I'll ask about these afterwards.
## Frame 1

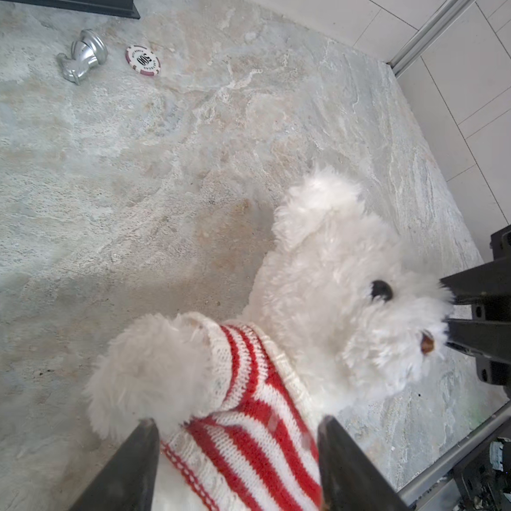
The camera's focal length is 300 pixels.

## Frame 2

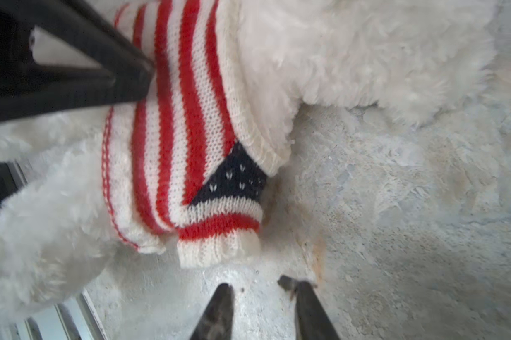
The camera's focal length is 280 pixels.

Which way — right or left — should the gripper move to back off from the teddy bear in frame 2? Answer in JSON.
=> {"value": "left"}
